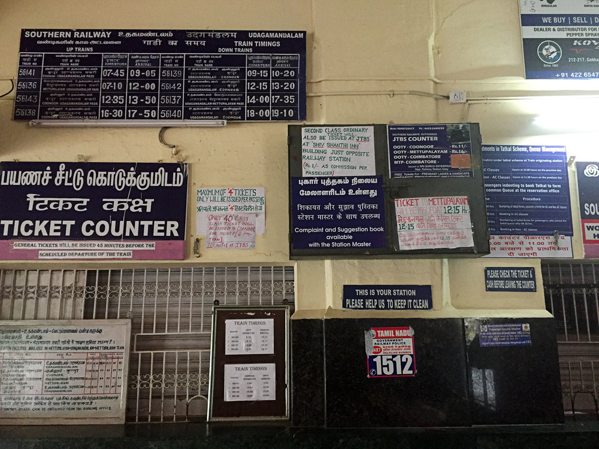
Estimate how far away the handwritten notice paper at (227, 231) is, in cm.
354.1
